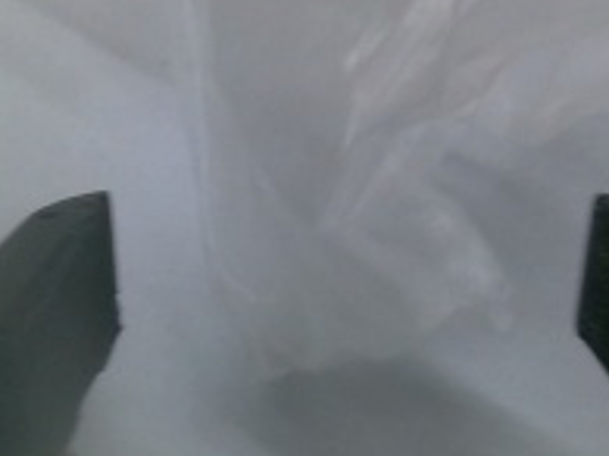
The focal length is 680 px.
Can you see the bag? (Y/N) Y.
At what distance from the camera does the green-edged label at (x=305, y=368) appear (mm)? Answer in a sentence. I can't find the green-edged label in this picture.
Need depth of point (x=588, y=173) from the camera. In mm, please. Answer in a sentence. It's 164 mm away.
